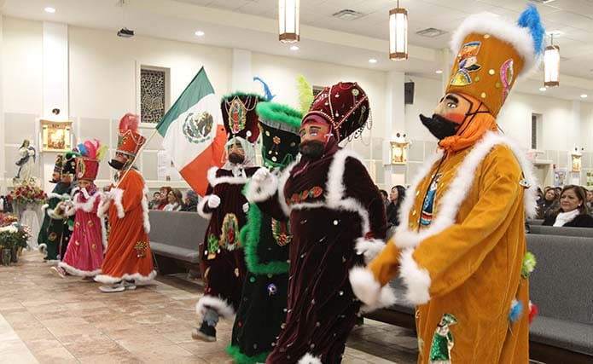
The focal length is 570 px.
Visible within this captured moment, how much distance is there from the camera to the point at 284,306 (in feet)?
11.3

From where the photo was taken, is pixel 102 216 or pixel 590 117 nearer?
pixel 102 216

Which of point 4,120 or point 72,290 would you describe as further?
point 4,120

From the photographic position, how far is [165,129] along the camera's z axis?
541 cm

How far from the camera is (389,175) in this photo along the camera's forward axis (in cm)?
1527

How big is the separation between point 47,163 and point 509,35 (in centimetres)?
1082

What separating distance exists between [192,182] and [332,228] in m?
2.60

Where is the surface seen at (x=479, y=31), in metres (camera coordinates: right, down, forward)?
(0.64, -0.53, 2.02)

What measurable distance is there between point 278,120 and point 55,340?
2.38 metres

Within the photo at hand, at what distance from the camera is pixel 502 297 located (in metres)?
1.80

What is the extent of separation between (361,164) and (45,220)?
7271 mm

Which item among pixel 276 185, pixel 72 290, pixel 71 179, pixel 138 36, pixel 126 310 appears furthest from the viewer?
pixel 138 36

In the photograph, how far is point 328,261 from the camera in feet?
9.06

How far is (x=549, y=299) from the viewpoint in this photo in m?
3.43

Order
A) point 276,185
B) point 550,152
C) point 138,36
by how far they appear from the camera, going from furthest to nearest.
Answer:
point 550,152, point 138,36, point 276,185

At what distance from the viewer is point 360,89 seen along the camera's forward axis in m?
3.08

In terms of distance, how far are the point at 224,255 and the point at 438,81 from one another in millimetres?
13786

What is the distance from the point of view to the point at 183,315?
198 inches

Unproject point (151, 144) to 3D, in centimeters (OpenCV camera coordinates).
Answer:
(-309, -80, 1222)

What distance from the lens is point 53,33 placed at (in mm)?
11227

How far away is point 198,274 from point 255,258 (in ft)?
12.6

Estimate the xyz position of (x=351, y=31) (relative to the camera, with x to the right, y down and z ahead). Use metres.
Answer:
(1.23, -3.38, 12.91)

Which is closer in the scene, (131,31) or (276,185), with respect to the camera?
(276,185)
